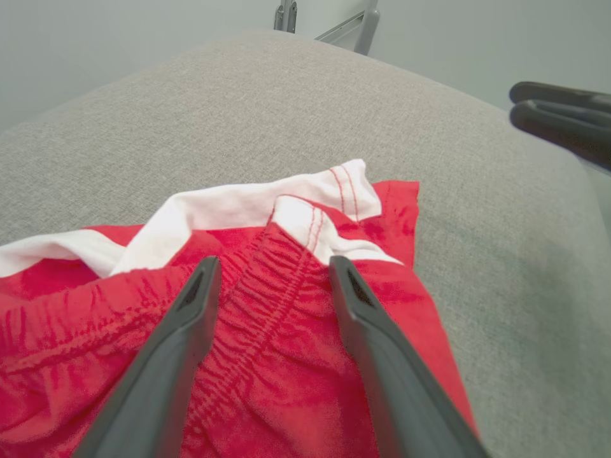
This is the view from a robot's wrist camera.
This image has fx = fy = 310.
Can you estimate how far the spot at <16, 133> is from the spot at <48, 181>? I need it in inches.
3.0 in
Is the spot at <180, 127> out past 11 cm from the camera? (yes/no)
yes
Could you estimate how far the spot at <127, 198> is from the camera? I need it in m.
0.192 m
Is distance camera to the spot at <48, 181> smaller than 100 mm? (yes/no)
no
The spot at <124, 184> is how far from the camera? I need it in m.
0.201 m
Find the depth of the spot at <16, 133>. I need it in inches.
8.7 in
